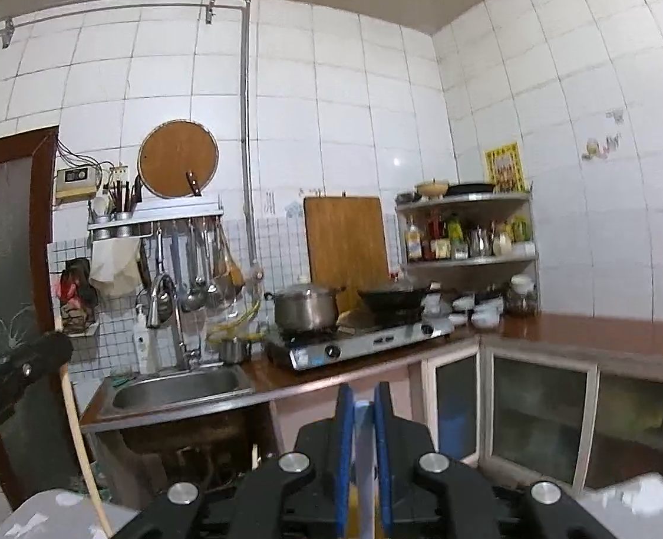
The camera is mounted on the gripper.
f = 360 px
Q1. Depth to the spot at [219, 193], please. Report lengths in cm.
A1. About 155.1 cm.

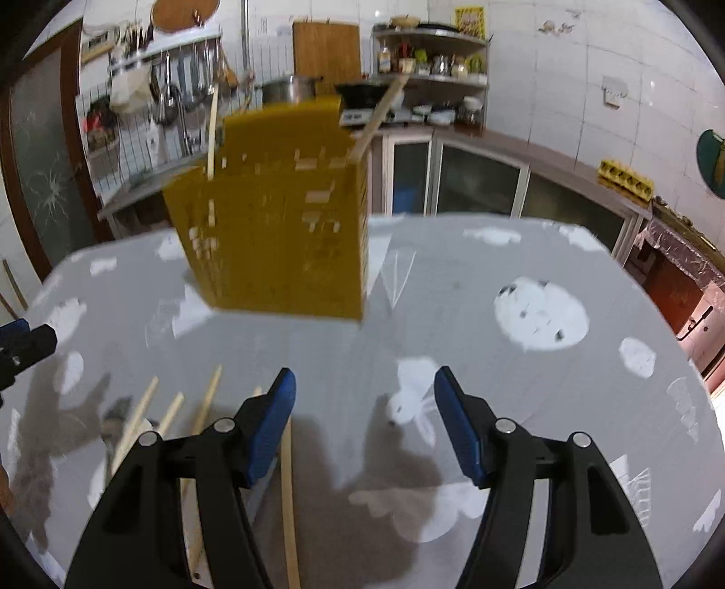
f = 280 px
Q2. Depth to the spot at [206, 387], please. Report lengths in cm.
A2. About 17.6 cm.

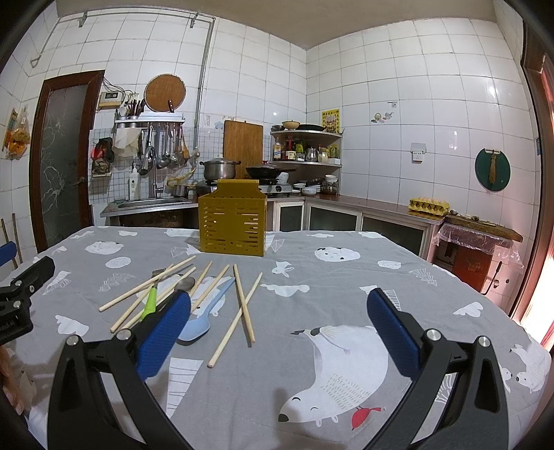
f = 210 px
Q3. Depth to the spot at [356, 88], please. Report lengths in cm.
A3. About 175.9 cm.

